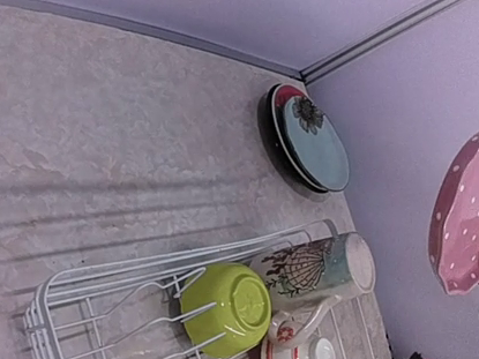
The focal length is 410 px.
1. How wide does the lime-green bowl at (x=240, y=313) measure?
That'd be about 9.8 cm.
